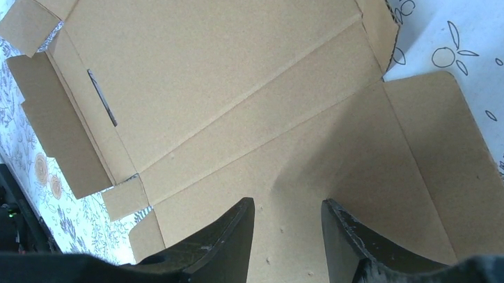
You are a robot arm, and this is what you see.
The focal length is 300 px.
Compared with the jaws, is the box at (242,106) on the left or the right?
Should be left.

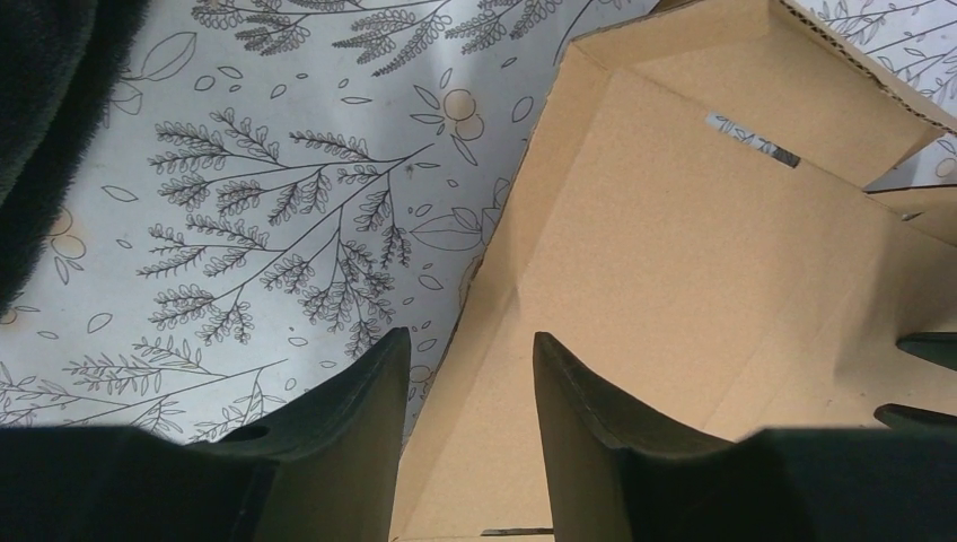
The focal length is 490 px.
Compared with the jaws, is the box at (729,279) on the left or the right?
Should be right.

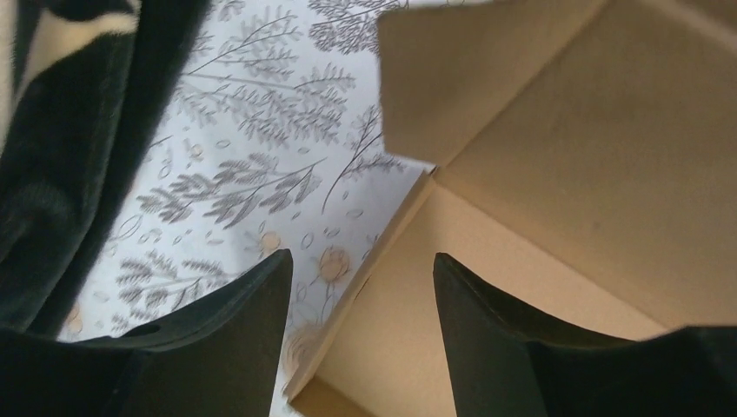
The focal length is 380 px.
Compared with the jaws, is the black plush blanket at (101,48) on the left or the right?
Should be left.

